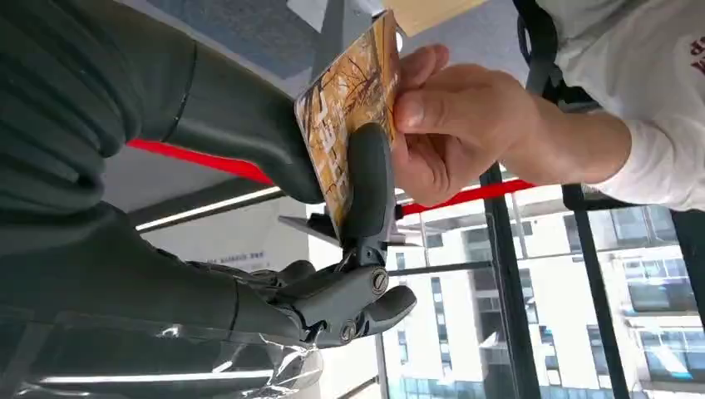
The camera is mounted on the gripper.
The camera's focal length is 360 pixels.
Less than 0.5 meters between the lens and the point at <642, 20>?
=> no
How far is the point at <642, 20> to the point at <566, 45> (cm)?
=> Close to 17.6 centimeters.
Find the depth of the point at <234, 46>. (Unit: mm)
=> 1723 millimeters from the camera.
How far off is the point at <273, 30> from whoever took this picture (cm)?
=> The camera is 161.0 centimeters from the point at <273, 30>.
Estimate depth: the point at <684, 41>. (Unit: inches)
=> 23.3 inches, roughly.
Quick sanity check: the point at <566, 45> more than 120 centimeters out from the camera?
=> no
